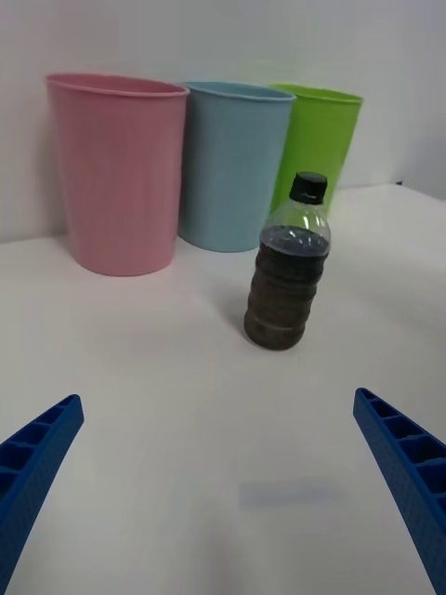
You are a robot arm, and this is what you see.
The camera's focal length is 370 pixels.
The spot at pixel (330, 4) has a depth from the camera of 60.8 centimeters.
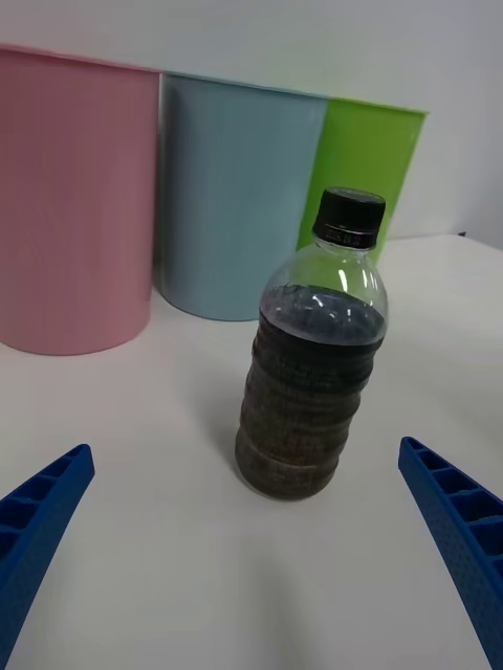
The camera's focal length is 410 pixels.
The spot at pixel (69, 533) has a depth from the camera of 22.2 centimeters.
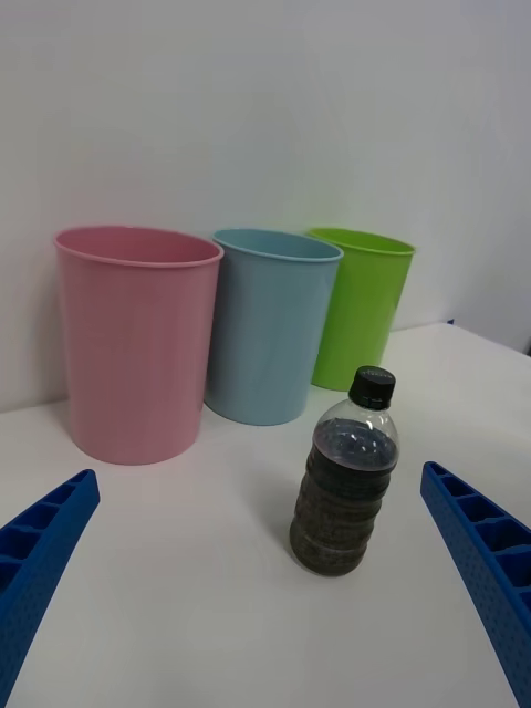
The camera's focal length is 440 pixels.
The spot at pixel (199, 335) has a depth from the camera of 44.7 centimeters.
